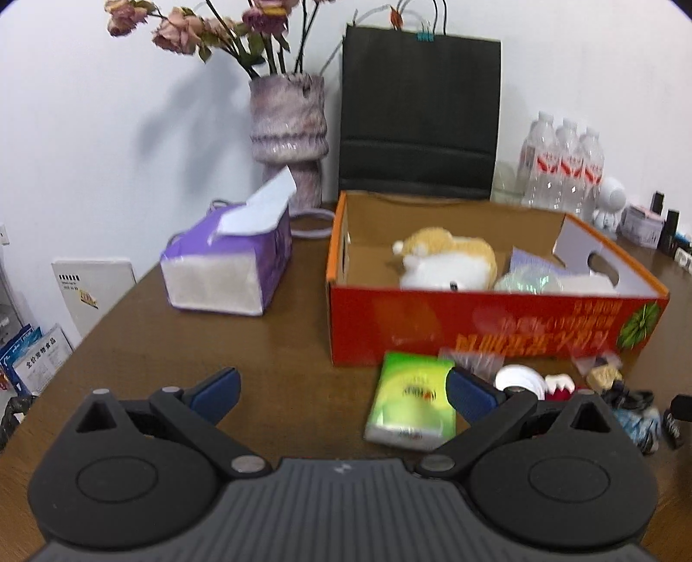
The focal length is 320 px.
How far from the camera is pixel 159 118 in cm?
55.6

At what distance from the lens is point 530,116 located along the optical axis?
0.505 metres

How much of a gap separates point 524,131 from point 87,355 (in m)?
0.778

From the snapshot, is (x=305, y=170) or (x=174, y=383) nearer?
(x=174, y=383)

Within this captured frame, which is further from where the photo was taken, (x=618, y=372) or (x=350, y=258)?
(x=350, y=258)

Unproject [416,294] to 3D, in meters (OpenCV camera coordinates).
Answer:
(0.044, 0.002, 0.197)

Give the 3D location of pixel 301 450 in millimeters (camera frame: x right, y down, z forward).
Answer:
(-26, 96, 176)

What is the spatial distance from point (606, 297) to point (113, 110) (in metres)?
0.947

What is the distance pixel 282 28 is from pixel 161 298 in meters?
0.389

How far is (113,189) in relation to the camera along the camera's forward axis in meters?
0.643

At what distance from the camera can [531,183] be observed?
1.751ft

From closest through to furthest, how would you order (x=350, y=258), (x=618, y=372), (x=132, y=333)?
(x=618, y=372)
(x=132, y=333)
(x=350, y=258)

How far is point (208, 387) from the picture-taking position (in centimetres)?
10.6

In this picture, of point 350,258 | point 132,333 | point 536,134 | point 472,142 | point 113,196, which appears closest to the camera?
point 132,333

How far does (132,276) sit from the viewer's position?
0.774 m

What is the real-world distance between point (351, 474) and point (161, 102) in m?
0.773

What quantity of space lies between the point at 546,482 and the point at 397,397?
0.143 meters

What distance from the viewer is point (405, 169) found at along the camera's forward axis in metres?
0.486

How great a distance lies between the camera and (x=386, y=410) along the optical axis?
17.8 centimetres

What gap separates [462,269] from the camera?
10.12 inches

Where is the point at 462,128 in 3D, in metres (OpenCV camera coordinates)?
(0.186, -0.257, 0.442)

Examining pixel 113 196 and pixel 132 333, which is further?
pixel 113 196

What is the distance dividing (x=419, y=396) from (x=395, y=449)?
0.117 feet
